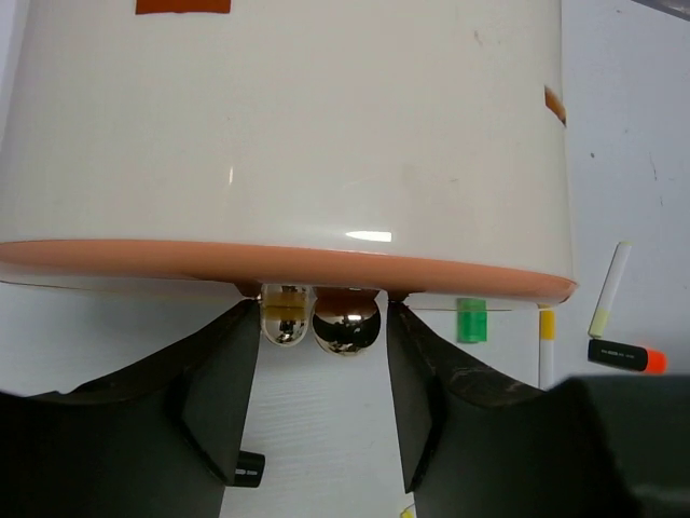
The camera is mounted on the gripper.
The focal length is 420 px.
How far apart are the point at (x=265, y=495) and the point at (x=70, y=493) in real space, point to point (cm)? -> 31.5 cm.
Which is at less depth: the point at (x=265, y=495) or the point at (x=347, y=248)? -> The point at (x=347, y=248).
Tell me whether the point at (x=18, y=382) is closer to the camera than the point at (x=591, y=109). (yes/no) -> Yes.
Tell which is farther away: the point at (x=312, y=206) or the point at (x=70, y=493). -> The point at (x=312, y=206).
